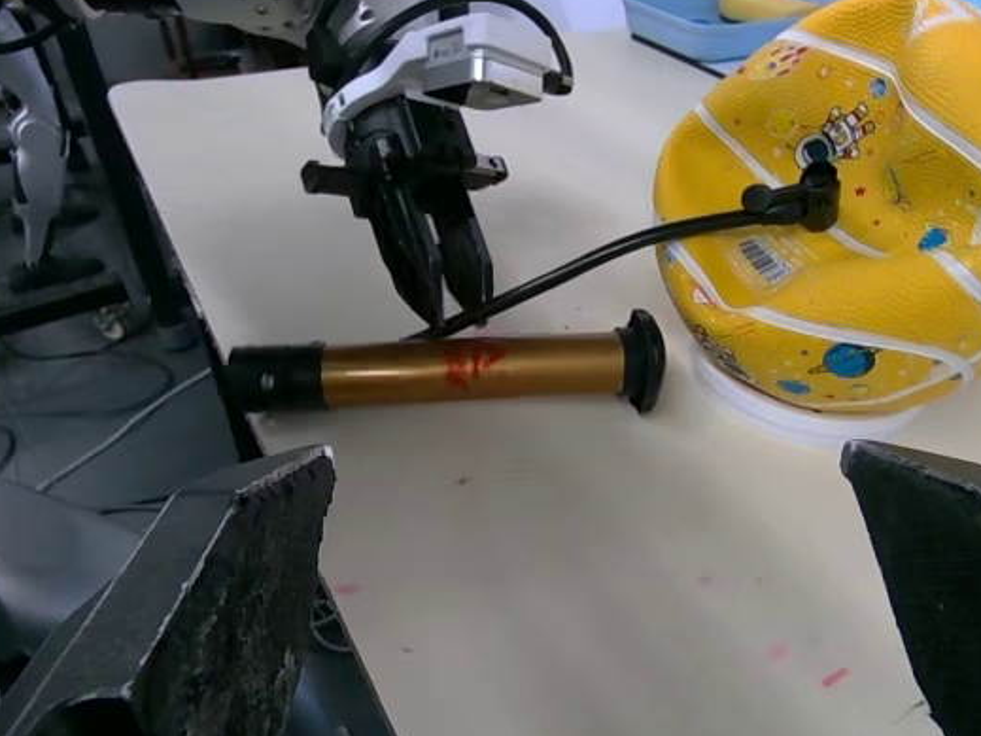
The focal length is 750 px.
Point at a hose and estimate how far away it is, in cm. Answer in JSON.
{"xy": [581, 265], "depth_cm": 33.5}
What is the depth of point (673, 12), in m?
0.847
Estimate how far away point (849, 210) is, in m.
0.303
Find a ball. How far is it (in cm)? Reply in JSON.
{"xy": [879, 201], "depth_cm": 29.5}
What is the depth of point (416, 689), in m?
0.241
